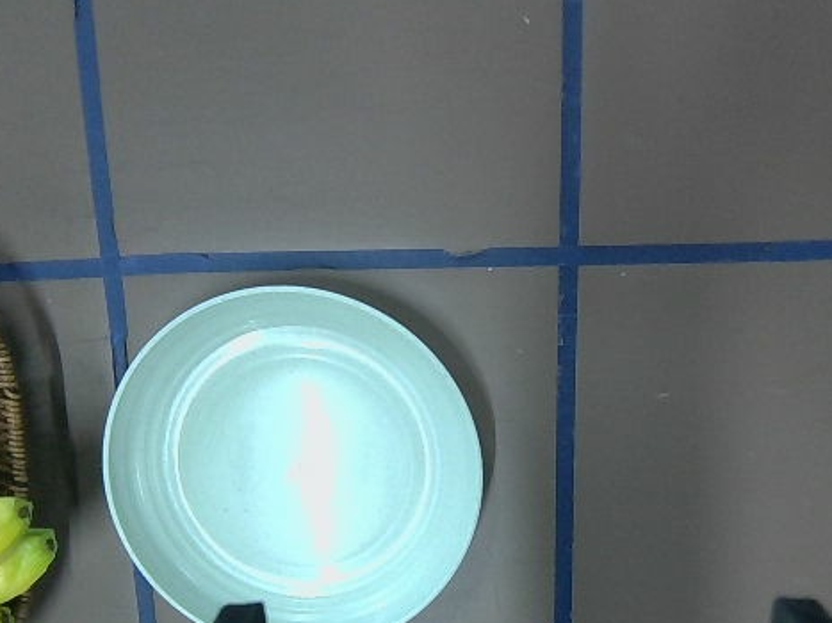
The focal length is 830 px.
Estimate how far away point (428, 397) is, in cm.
43.3
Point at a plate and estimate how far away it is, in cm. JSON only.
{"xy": [294, 463], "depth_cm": 45.4}
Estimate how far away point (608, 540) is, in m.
0.462
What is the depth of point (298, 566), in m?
0.465
